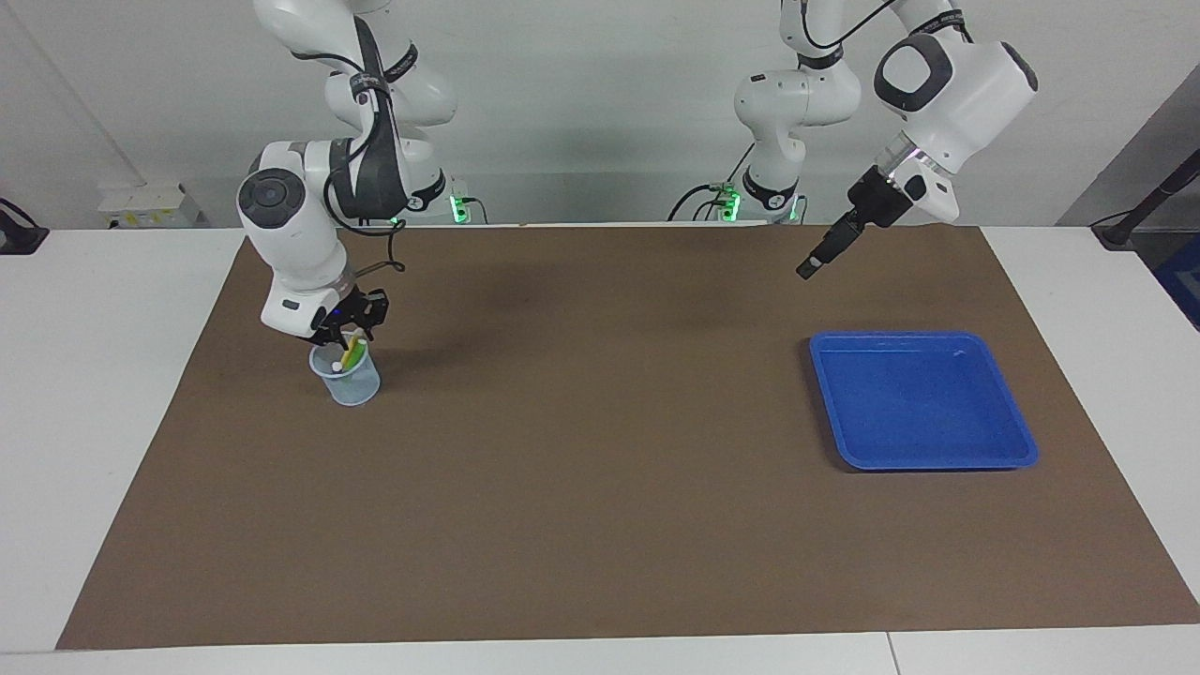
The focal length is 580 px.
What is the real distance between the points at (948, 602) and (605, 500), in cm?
50.9
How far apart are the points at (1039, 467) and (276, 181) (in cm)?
117.3
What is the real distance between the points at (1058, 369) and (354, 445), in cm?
125.9
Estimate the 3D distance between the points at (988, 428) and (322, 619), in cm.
108.5
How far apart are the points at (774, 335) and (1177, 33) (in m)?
1.61
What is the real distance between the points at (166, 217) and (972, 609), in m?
2.32
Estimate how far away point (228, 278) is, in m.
1.14
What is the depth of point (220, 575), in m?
0.82
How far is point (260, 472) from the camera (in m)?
0.92
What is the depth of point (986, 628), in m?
0.80
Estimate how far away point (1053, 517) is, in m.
0.90
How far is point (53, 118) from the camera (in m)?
1.65
